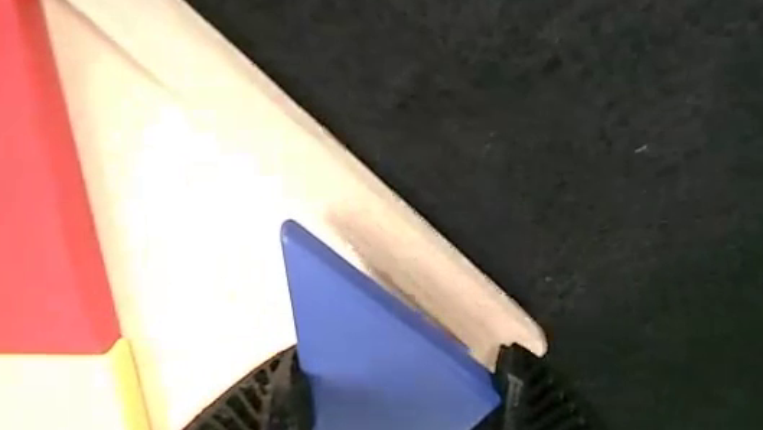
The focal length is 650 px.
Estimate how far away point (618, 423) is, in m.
0.16
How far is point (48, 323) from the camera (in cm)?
13.6
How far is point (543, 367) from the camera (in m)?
0.12
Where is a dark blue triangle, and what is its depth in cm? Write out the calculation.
Position in the image: (378, 394)
Endpoints: (309, 382), (469, 355)
Apparent span = √((469 − 309)² + (382 − 355)²) = 162 px
True span ≈ 3.1 cm
Depth = focal length × true span ÷ apparent span = 650 × 3.1 ÷ 162 = 12.4 cm
